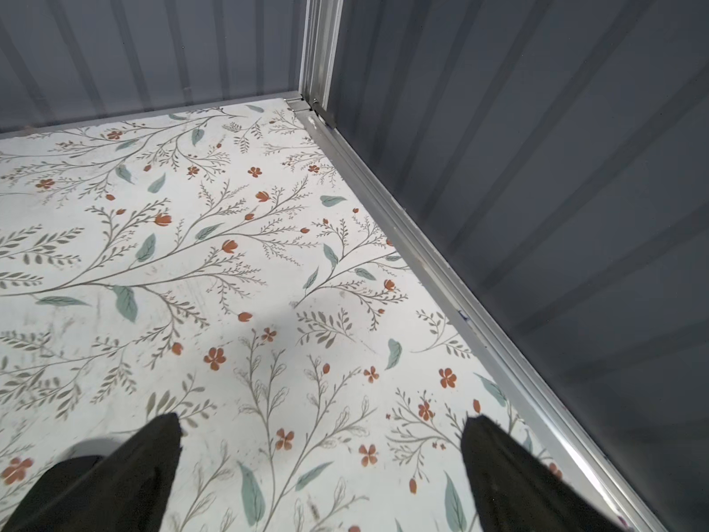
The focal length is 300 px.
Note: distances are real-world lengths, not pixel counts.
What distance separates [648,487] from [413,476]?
0.23m

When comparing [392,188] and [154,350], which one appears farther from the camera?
[392,188]

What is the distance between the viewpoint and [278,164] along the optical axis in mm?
374

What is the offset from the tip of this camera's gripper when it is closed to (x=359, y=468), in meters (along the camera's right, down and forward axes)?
(0.011, 0.088, 0.125)

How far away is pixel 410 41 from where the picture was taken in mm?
339

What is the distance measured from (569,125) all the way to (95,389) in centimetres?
40.8

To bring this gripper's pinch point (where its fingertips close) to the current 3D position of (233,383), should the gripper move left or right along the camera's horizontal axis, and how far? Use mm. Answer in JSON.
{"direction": "left", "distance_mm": 87}

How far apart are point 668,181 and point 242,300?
32.8cm

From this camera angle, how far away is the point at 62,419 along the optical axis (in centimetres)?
18.7

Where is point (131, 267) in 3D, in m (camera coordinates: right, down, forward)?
(-0.205, 0.001, 0.254)

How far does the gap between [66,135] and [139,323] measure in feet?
0.86

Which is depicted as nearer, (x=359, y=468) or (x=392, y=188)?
(x=359, y=468)

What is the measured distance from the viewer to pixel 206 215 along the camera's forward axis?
0.30 metres

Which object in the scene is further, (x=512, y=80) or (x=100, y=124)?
(x=100, y=124)

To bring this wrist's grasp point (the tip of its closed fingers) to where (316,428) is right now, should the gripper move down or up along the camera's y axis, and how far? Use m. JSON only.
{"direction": "down", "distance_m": 0.066}

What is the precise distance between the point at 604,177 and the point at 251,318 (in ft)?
0.99

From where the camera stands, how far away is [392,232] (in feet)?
1.21

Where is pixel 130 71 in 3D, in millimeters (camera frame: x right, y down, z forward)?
(-285, -230, 345)

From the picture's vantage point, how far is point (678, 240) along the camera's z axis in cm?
22.9

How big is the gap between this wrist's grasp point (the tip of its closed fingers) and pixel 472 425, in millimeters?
46

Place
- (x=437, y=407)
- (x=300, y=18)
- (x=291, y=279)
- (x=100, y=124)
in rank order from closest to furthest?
(x=437, y=407), (x=291, y=279), (x=100, y=124), (x=300, y=18)

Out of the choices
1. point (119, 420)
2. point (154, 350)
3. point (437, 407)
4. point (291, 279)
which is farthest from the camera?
point (291, 279)

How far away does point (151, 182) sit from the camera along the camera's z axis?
0.31 m

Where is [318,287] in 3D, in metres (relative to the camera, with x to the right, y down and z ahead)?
(-0.037, 0.019, 0.292)

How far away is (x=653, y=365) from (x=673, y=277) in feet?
0.24

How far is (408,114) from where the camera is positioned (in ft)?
1.23

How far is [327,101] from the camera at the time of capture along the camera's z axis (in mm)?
499
